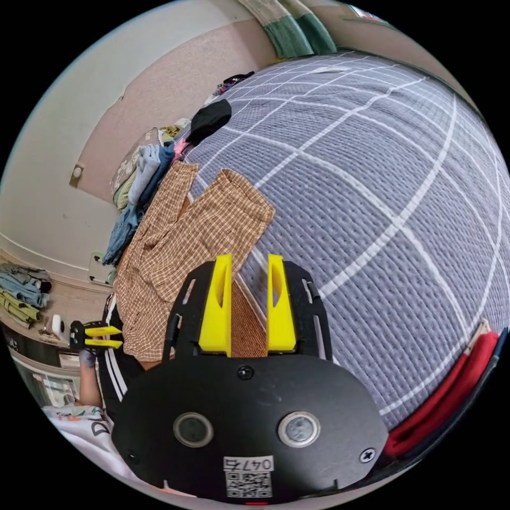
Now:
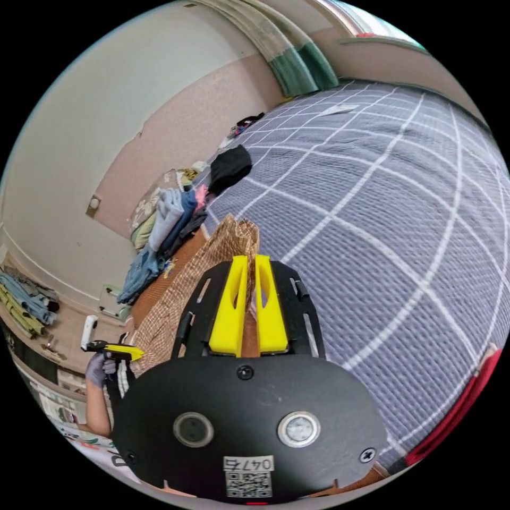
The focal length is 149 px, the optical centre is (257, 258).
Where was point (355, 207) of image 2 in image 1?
[323, 144]
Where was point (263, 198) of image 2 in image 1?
[236, 142]
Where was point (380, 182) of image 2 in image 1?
[354, 125]
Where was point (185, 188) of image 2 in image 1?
[165, 144]
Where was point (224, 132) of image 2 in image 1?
[210, 90]
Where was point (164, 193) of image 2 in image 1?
[144, 148]
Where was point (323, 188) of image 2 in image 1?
[295, 129]
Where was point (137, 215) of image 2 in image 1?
[118, 176]
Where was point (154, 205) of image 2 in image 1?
[134, 163]
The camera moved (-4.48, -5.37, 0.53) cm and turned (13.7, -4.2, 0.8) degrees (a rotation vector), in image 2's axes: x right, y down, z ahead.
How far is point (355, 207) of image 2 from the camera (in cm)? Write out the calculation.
In image 1: (323, 144)
Lens distortion: too large to triangulate
Depth ≈ 21.7 cm
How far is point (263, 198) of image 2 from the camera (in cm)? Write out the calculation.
In image 1: (236, 142)
Lens distortion: too large to triangulate
Depth ≈ 35.1 cm
